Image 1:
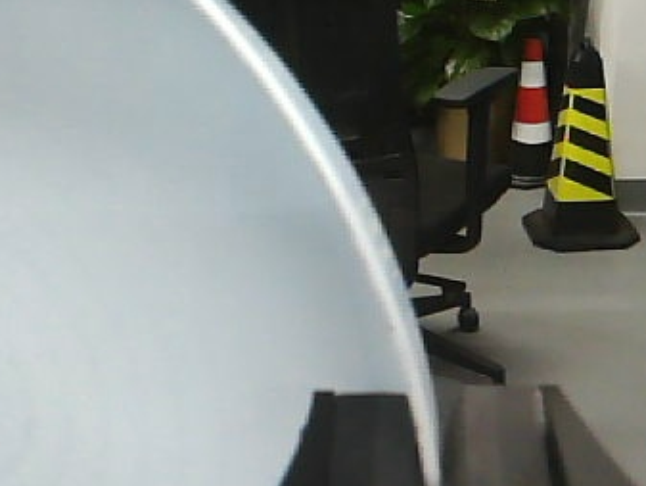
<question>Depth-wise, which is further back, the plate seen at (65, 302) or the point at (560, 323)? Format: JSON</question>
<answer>{"value": "point at (560, 323)"}</answer>
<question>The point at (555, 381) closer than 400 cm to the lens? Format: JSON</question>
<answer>{"value": true}</answer>
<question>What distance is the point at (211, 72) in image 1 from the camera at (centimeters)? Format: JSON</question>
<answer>{"value_cm": 12}</answer>
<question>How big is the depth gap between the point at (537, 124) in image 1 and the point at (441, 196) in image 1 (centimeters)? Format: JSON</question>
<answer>{"value_cm": 134}</answer>
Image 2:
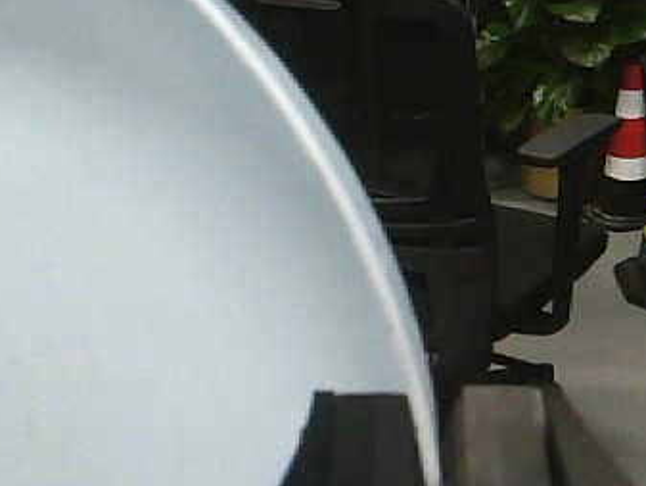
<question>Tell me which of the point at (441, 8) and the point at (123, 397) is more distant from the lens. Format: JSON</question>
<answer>{"value": "point at (441, 8)"}</answer>
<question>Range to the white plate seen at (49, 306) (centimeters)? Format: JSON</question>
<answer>{"value_cm": 16}</answer>
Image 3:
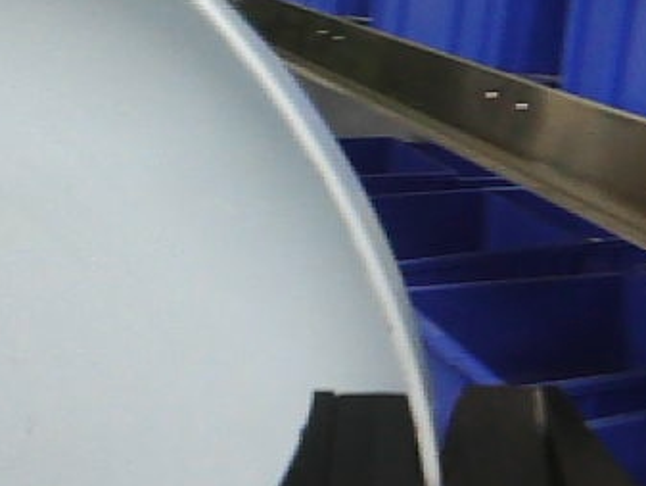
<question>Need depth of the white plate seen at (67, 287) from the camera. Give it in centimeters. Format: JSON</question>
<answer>{"value_cm": 15}</answer>
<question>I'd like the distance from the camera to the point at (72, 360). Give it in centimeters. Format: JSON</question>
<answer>{"value_cm": 16}</answer>
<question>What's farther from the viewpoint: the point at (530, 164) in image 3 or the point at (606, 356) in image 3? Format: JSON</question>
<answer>{"value": "point at (606, 356) in image 3"}</answer>
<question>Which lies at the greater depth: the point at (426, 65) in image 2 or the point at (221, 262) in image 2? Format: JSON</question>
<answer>{"value": "point at (426, 65) in image 2"}</answer>
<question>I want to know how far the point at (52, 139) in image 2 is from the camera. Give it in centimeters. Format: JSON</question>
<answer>{"value_cm": 15}</answer>
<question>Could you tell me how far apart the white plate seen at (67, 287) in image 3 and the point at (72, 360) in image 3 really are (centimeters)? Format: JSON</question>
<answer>{"value_cm": 1}</answer>
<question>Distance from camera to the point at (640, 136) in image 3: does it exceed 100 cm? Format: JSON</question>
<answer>{"value": false}</answer>
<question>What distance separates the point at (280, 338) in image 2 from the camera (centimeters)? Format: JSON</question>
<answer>{"value_cm": 14}</answer>
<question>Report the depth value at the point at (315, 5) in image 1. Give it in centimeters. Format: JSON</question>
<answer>{"value_cm": 164}</answer>
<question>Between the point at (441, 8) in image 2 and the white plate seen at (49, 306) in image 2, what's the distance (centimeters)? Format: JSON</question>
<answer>{"value_cm": 119}</answer>
